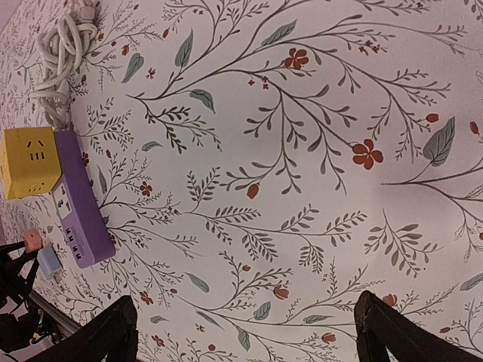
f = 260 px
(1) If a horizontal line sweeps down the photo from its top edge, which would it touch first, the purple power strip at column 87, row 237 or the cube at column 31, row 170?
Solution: the cube
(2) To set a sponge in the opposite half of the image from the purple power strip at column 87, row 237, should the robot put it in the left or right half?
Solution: right
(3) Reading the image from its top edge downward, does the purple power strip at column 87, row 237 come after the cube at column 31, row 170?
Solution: yes
